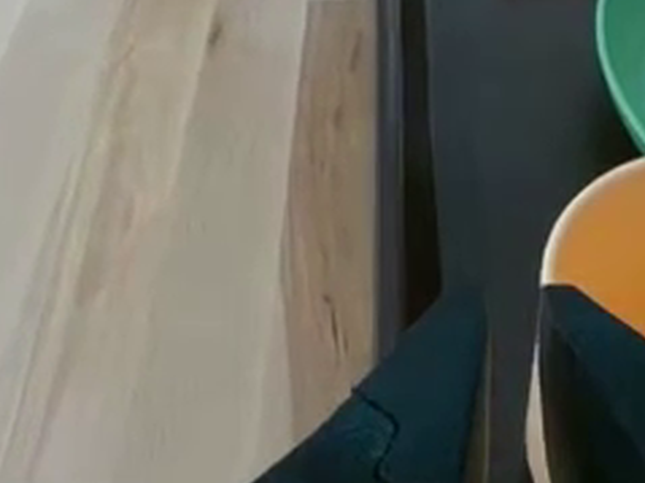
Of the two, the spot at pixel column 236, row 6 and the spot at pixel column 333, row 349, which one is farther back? The spot at pixel column 236, row 6
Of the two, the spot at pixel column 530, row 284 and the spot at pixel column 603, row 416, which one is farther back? The spot at pixel column 530, row 284
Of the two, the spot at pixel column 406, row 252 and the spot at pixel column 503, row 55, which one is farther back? The spot at pixel column 503, row 55
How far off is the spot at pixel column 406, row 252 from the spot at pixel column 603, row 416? 0.222 meters
